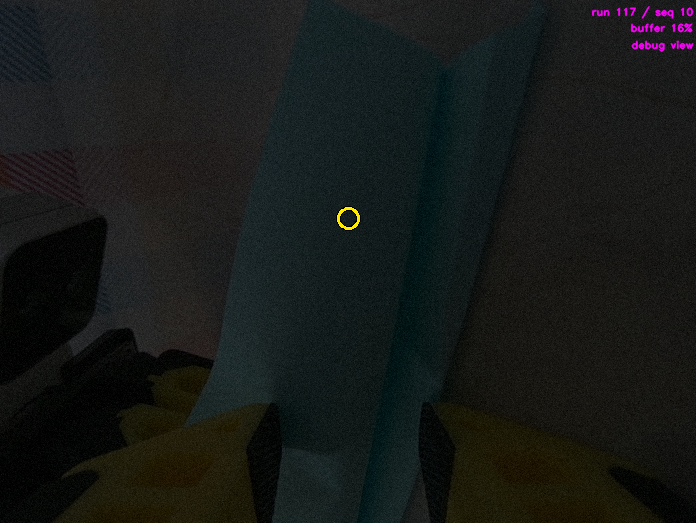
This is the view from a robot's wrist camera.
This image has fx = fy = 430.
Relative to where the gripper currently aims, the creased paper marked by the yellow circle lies 0.0 cm to the left and 4.5 cm up.
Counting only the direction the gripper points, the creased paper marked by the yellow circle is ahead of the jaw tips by 0.8 cm.
